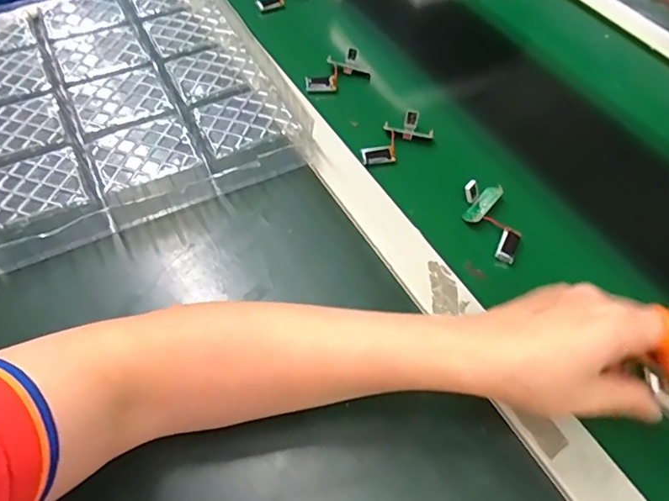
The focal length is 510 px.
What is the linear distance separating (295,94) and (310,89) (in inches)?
2.67

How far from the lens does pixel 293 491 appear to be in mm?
312

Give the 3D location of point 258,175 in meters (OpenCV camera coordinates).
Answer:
(-0.065, -0.065, 0.442)

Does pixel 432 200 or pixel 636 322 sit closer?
pixel 636 322

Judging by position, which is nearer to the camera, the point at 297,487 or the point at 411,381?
the point at 411,381

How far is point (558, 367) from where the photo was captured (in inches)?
10.60

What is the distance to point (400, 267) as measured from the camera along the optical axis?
399 millimetres

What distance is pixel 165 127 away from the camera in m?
0.426

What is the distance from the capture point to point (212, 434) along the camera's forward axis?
315 millimetres

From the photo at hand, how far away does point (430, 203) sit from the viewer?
1.467 feet

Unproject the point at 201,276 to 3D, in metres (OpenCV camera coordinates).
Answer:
(-0.101, 0.020, 0.394)

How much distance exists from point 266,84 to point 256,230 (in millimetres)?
140

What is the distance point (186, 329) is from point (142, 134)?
213 millimetres

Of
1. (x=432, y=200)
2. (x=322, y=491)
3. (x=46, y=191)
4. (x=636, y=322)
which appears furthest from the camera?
(x=432, y=200)

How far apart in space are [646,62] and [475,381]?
0.671 meters

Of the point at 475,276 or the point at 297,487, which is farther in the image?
the point at 475,276

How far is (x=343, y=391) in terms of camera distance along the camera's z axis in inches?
11.32

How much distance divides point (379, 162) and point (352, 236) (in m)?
0.101

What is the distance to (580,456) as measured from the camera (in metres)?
0.326

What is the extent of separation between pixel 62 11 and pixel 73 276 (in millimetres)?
289

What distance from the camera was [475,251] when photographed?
16.66 inches

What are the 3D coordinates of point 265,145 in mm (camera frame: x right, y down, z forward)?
(-57, -87, 425)

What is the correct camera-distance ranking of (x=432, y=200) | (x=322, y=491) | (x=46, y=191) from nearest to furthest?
1. (x=322, y=491)
2. (x=46, y=191)
3. (x=432, y=200)
